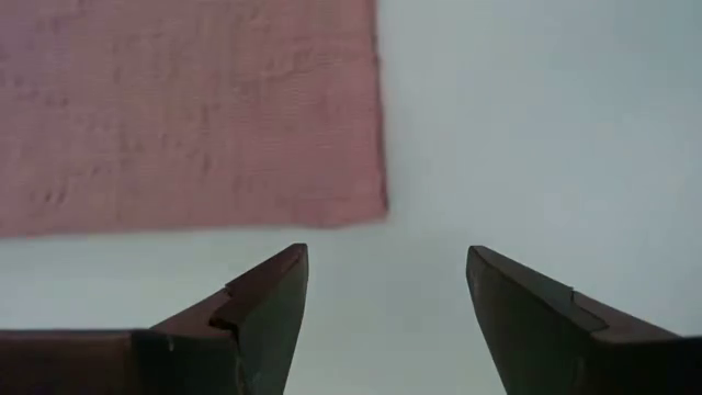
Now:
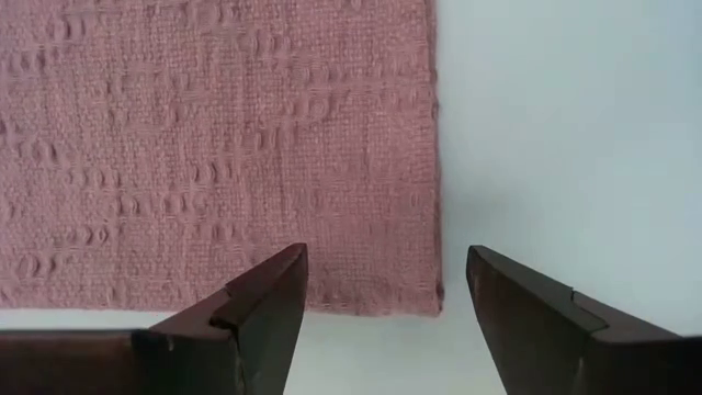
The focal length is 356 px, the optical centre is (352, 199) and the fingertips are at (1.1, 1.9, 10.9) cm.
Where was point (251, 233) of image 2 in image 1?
[234, 163]
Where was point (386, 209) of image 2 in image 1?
[340, 142]
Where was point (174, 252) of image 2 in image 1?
[170, 181]
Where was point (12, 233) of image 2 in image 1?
[24, 168]
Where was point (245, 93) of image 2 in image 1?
[230, 51]
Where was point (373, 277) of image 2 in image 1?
[329, 193]
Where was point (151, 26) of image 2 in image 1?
out of view
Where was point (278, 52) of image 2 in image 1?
[257, 17]
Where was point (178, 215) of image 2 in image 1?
[173, 151]
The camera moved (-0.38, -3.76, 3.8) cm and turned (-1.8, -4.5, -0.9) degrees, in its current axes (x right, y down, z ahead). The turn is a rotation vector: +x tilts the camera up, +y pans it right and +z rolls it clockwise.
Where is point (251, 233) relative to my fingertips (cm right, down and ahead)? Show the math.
Same point in image 1: (234, 163)
Lens distortion: small
Corrected for the turn = (234, 163) rotated by (1.8, 4.5, 0.9) degrees = (265, 151)
Parallax in y = 151 − 233 = -82 px
Pixels from centre = 151 − 199 = -48 px
Depth = (focal length × move down − pixels from centre × move ahead) ÷ parallax = (356 × (-3.76) − (-48) × 3.8) ÷ (-82) = (-1338.56 − (-182.4)) ÷ (-82) = -1156.16 ÷ (-82) = 14.1 cm
Right of the camera = (x − centre x) × depth ÷ focal length = (251 − 352) × 14.1 ÷ 356 = -4.0 cm
Down from the camera = (y − centre y) × depth ÷ focal length = (233 − 199) × 14.1 ÷ 356 = 1.3 cm
From the fingertips = (right, down, depth) − fingertips = (-4.0, 1.3, 14.1) − (1.1, 1.9, 10.9) = (-5.1, -0.6, 3.2) cm
Would the fingertips close on that exact spot? no
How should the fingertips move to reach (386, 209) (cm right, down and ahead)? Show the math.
Same point in image 1: (340, 142)
Lens distortion: small
Corrected for the turn = (340, 142) rotated by (1.8, 4.5, 0.9) degrees = (369, 130)
Parallax in y = 130 − 209 = -79 px
Pixels from centre = 130 − 199 = -69 px
Depth = (focal length × move down − pixels from centre × move ahead) ÷ parallax = (356 × (-3.76) − (-69) × 3.8) ÷ (-79) = (-1338.56 − (-262.2)) ÷ (-79) = -1076.36 ÷ (-79) = 13.6 cm
Right of the camera = (x − centre x) × depth ÷ focal length = (386 − 352) × 13.6 ÷ 356 = 1.3 cm
Down from the camera = (y − centre y) × depth ÷ focal length = (209 − 199) × 13.6 ÷ 356 = 0.4 cm
From the fingertips = (right, down, depth) − fingertips = (1.3, 0.4, 13.6) − (1.1, 1.9, 10.9) = (0.2, -1.5, 2.7) cm
Would the fingertips close on that exact spot? no
